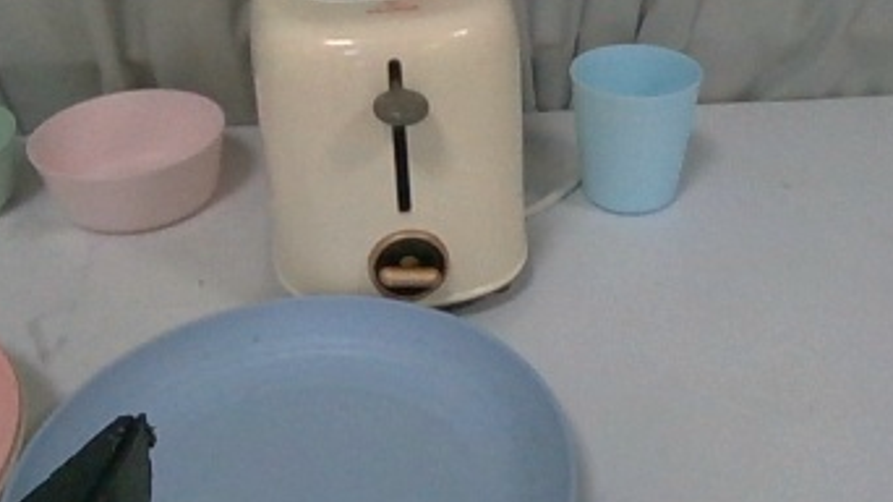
left or right to line up w/ the toaster?
=> left
Quick sanity check: is the blue plate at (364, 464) closer than 500 millimetres to the end effector tips? Reply YES or NO.
=> YES
how far in front of the tool tip is the toaster, along the approach
I need it in mm. Number only.
=> 360
